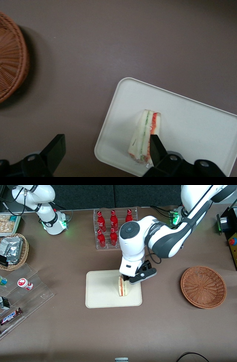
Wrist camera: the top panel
I want to touch the basket at (13, 60). How should I move, in my own frame?
1) right by 31.6 centimetres; up by 9.6 centimetres; forward by 30.0 centimetres
2) left by 31.6 centimetres; up by 9.6 centimetres; forward by 30.0 centimetres
3) right by 31.6 centimetres; down by 9.6 centimetres; forward by 30.0 centimetres
4) left by 31.6 centimetres; down by 9.6 centimetres; forward by 30.0 centimetres
Answer: 2
Operator check: the tray at (192, 121) left or right of TCP?
1) left
2) right
Answer: 2
Quick one: fingertip distance to the sandwich at (144, 135)?
1) 13.9 centimetres
2) 22.3 centimetres
Answer: 2
Would the gripper still be short of the tray at (192, 121) after advancing 10 centimetres in the direction it points?
1) Yes
2) No
Answer: 1
